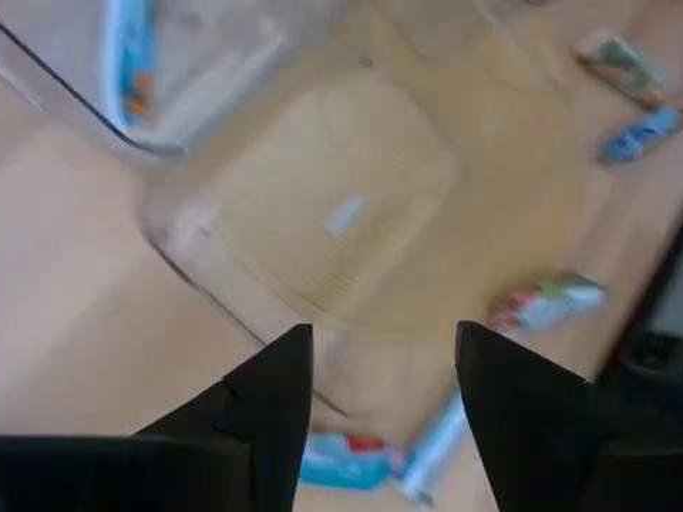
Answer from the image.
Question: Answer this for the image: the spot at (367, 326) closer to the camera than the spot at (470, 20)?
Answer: Yes

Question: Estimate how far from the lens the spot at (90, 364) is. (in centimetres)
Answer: 28.1 centimetres

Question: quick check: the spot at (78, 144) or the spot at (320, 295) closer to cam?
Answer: The spot at (78, 144)

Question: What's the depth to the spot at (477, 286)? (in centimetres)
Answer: 40.9 centimetres

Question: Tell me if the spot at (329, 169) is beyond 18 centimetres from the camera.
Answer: Yes

